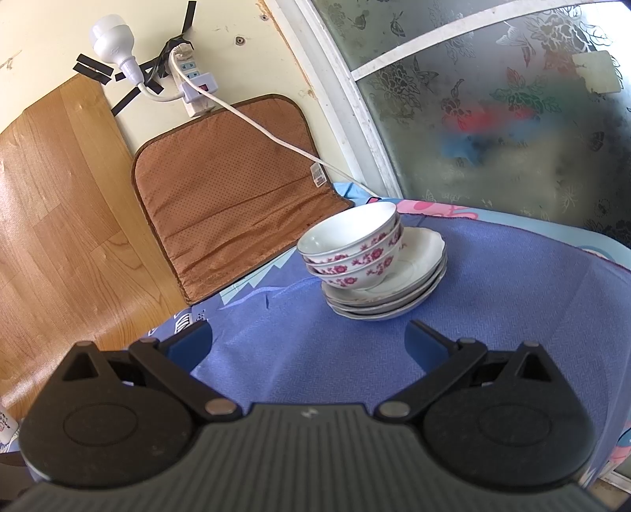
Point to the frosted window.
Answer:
[512,98]

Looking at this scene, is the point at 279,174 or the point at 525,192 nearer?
the point at 525,192

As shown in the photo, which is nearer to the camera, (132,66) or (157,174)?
(132,66)

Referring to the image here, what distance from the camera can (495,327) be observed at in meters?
0.172

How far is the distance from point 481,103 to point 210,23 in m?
0.570

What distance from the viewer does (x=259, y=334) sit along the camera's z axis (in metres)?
0.302

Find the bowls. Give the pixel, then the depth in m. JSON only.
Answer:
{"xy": [352, 252], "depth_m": 0.213}

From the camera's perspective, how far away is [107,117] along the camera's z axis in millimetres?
431

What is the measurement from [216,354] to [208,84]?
0.460 meters

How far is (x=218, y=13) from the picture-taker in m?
0.478

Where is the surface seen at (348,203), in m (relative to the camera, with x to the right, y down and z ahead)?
(0.085, -0.100, 0.595)

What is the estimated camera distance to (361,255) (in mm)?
214

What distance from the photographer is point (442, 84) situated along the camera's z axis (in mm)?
383

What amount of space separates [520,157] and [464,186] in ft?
0.489

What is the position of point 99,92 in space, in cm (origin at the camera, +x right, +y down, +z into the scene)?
(-41.5, -32.1, 41.2)

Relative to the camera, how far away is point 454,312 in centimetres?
20.4

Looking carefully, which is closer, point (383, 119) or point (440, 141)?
point (440, 141)

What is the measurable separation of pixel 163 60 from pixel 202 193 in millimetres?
290

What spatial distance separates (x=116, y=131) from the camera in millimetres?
446
